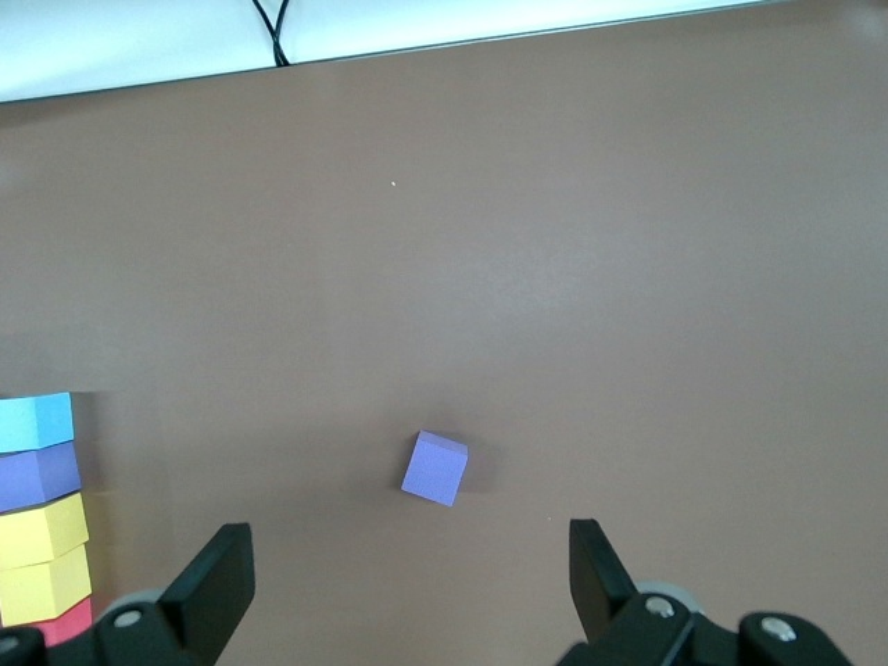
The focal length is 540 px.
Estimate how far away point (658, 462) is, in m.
0.65
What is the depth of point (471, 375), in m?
0.65
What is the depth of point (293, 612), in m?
0.66
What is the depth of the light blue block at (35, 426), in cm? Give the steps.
Real size ≈ 5.8 cm
Edge pixels: (32, 397), (38, 448)
Apparent size = √((38 - 32)² + (448 - 397)²) = 51 px
Distance = focal length × real size / apparent size = 540 × 5.8 / 51 = 61.4 cm
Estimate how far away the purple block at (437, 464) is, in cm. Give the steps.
Real size ≈ 6.8 cm
Edge pixels: (426, 498), (446, 439)
Apparent size = √((446 - 426)² + (498 - 439)²) = 62 px
Distance = focal length × real size / apparent size = 540 × 6.8 / 62 = 59.2 cm
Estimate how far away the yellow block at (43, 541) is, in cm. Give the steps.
Real size ≈ 6.3 cm
Edge pixels: (33, 508), (49, 561)
Apparent size = √((49 - 33)² + (561 - 508)²) = 55 px
Distance = focal length × real size / apparent size = 540 × 6.3 / 55 = 61.9 cm
